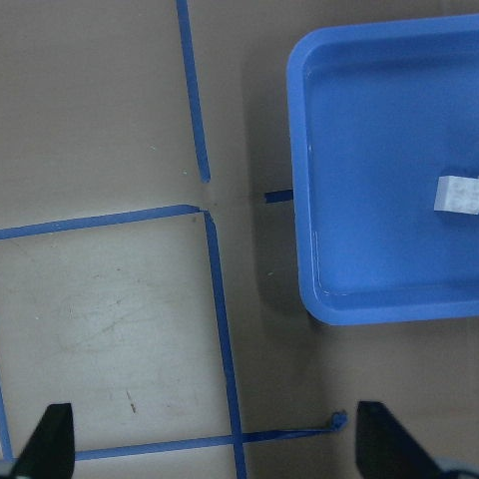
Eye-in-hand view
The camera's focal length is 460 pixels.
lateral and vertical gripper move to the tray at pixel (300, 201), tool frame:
Right: 9.5 cm and up: 6.6 cm
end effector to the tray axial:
26.3 cm
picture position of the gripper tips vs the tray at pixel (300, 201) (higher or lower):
Lower
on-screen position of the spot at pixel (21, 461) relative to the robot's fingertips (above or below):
Below
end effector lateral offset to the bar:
Right: 24.3 cm
